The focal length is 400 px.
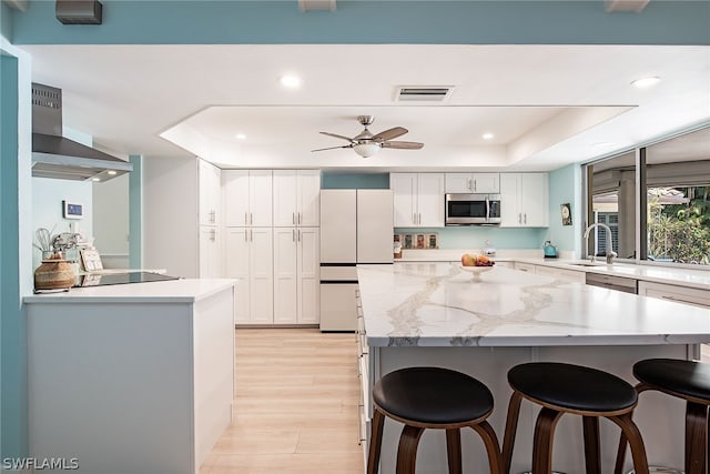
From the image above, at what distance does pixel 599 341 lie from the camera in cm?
120

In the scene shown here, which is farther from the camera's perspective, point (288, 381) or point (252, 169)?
point (252, 169)

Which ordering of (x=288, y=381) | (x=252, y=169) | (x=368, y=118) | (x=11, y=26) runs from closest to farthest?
(x=11, y=26)
(x=288, y=381)
(x=368, y=118)
(x=252, y=169)

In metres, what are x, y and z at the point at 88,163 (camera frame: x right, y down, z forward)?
(-1.46, -0.40, 2.17)

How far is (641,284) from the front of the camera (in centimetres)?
305

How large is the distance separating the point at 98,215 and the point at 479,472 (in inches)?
219

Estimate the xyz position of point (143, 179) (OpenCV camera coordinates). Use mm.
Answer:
(-2280, -622, 4273)

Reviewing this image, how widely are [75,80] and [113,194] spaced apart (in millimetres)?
3516

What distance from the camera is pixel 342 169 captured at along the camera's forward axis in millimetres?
5168

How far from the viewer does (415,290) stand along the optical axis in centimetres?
214

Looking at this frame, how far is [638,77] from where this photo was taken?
228cm

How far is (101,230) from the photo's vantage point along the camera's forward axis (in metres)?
5.33

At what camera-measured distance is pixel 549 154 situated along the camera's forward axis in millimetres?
4324

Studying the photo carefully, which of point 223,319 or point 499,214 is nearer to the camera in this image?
point 223,319

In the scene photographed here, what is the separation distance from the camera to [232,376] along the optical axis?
2576 millimetres

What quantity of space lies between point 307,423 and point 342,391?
53 cm

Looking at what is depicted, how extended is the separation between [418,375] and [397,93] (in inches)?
70.6

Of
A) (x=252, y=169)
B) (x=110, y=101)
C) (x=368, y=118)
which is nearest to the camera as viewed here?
(x=110, y=101)

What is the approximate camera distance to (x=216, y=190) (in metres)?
4.88

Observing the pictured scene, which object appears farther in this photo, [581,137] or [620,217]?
[620,217]

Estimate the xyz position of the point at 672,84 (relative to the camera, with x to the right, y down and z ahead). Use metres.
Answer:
(1.93, -0.92, 2.40)

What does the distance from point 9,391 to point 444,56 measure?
267 cm

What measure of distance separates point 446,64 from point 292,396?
241cm
